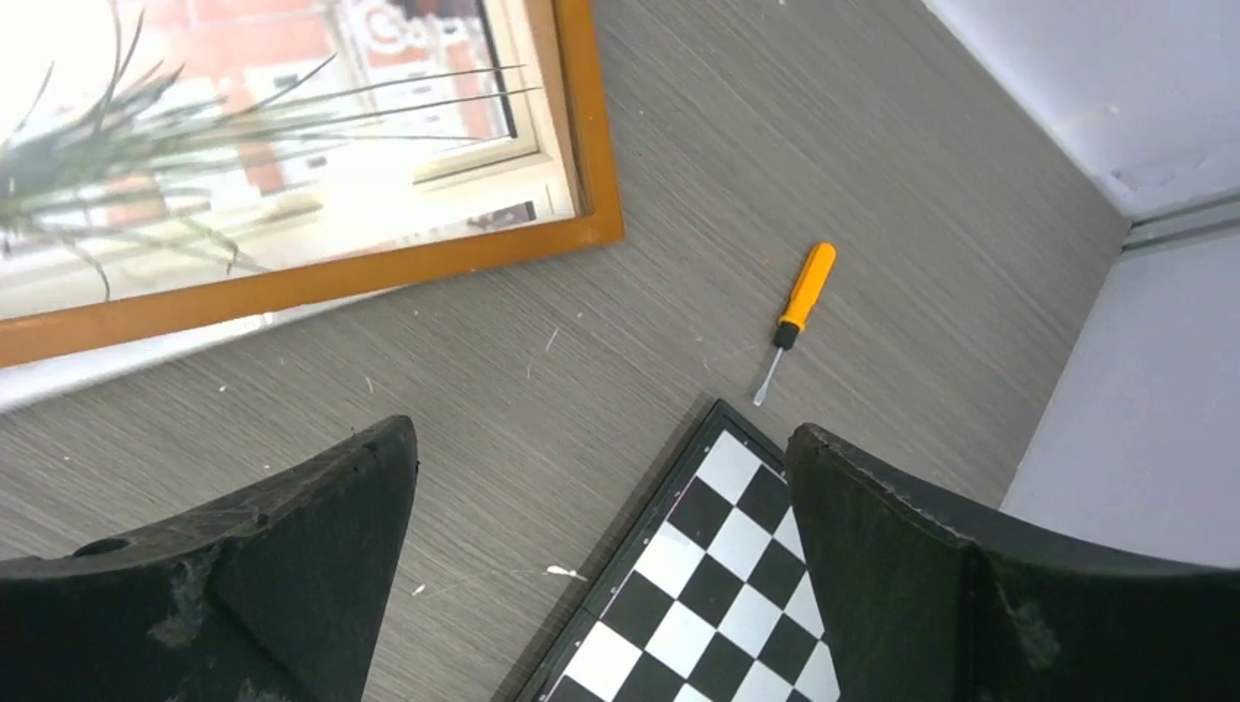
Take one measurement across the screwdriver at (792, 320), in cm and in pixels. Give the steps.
True size ≈ 13.2 cm
Edge pixels: (754, 403), (828, 244)
Size in the image = √((828 - 754)² + (403 - 244)²) = 175 px
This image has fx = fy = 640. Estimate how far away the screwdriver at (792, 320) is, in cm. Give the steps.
Distance from the camera = focal length × true size / size in the image = 640 × 13.2 / 175 = 48.3 cm
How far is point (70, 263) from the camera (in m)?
0.32
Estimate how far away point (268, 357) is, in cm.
35.5
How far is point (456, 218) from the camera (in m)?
0.39
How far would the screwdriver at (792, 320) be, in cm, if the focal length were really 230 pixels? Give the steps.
Distance from the camera = focal length × true size / size in the image = 230 × 13.2 / 175 = 17.3 cm
